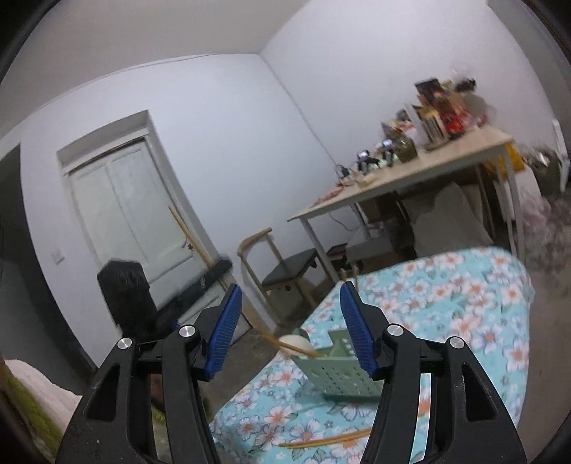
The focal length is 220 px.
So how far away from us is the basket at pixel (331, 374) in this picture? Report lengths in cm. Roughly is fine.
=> 29 cm.
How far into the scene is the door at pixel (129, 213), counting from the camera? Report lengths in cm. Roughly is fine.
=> 136 cm.
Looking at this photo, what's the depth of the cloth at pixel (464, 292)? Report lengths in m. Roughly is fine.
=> 0.36 m.
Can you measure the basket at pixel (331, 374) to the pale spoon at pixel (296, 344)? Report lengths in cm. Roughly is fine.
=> 8 cm.
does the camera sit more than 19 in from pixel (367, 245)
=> Yes.
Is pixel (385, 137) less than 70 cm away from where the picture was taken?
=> No.
